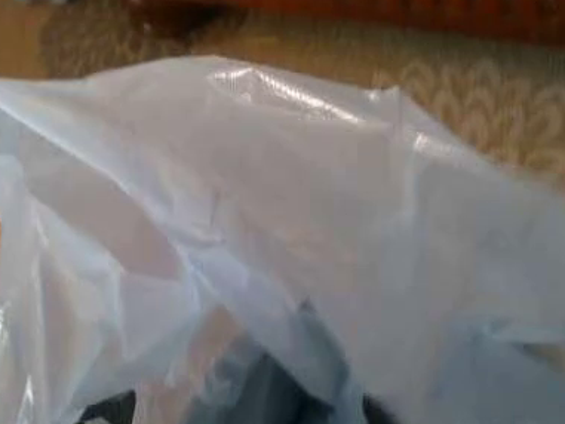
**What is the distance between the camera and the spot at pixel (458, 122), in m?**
The range from the camera to the spot at pixel (458, 122) is 0.689 m.

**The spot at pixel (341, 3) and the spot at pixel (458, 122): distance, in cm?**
The distance separating the spot at pixel (341, 3) and the spot at pixel (458, 122) is roughly 19.8 cm.

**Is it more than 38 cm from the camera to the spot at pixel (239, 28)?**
Yep.

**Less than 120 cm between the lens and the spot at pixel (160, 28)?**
Yep.

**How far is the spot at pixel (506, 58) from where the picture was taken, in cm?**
From the lens, the spot at pixel (506, 58) is about 74.4 cm away.

